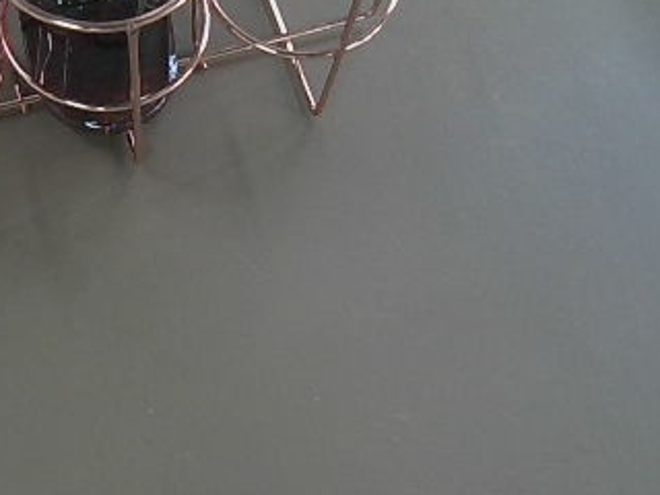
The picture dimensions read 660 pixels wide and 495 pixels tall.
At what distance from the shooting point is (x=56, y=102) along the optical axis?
385 millimetres

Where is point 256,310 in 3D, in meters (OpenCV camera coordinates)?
(-0.033, 0.028, 0.424)

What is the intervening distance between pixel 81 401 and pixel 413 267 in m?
0.160

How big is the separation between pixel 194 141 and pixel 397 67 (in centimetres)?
10.8

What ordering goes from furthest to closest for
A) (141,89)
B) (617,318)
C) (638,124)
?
(638,124) > (617,318) > (141,89)

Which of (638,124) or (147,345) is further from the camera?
(638,124)

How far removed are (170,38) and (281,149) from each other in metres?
0.079

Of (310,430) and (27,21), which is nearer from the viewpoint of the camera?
(27,21)

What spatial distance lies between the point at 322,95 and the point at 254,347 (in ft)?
0.395

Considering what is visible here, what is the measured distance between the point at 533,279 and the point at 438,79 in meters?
0.109

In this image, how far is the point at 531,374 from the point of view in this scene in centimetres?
43.7

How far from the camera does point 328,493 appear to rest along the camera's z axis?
403 mm

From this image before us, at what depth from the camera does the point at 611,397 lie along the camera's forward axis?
1.442ft

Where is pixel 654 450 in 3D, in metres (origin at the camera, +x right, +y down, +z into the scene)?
(0.142, 0.090, 0.435)

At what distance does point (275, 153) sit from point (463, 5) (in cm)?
12.9

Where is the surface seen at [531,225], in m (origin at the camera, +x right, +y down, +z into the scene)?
(0.094, -0.010, 0.461)

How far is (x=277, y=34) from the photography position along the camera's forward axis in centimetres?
47.5

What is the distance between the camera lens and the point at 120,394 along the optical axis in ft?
1.313

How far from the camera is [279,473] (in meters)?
0.402

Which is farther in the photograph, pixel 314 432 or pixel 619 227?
pixel 619 227

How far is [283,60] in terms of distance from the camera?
46.9cm

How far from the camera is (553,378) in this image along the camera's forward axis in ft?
1.436

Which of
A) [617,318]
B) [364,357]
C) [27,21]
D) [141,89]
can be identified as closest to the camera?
[27,21]
